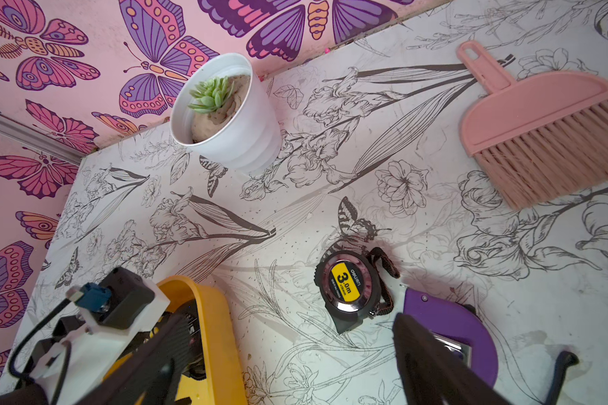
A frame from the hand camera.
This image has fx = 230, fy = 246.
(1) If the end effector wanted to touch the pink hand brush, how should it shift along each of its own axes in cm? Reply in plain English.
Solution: Travel 23.6 centimetres to the right, 4.2 centimetres up and 15.8 centimetres forward.
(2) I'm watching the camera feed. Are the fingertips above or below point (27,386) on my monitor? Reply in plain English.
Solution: In the photo, the fingertips are above point (27,386).
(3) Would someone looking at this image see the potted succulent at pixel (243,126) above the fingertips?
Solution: Yes.
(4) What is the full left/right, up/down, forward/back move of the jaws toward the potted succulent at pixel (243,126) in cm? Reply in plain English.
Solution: 5.6 centimetres to the left, 4.1 centimetres up and 20.4 centimetres forward to get there.
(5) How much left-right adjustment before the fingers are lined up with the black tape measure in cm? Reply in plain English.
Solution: For the black tape measure: 5.4 centimetres to the right.
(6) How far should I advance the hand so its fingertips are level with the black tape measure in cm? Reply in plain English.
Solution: The black tape measure: 9.9 centimetres.
